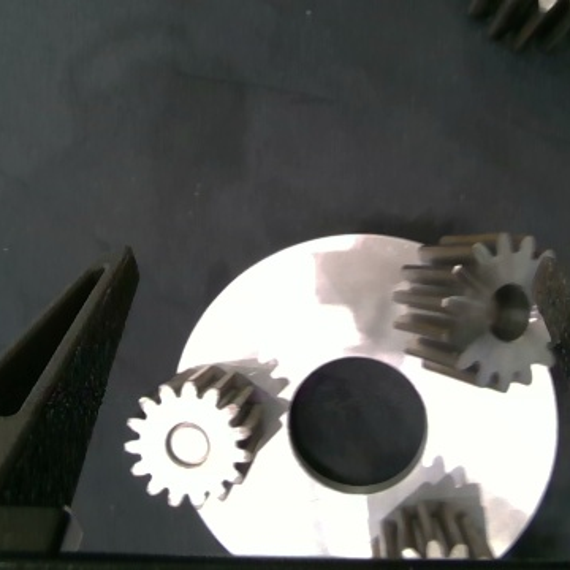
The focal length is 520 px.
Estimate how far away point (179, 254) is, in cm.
19.6
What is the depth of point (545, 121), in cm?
18.0
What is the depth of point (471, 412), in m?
0.18
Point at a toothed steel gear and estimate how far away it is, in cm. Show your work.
Pixel: (195, 429)
Edges: (142, 408), (249, 462)
Apparent span = √((249 - 142)² + (462 - 408)²) = 120 px
Physical span ≈ 3.9 cm
Depth = focal length · physical span / apparent span = 520 · 3.9 / 120 = 16.9 cm
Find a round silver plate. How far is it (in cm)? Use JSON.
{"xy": [304, 311], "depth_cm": 18.8}
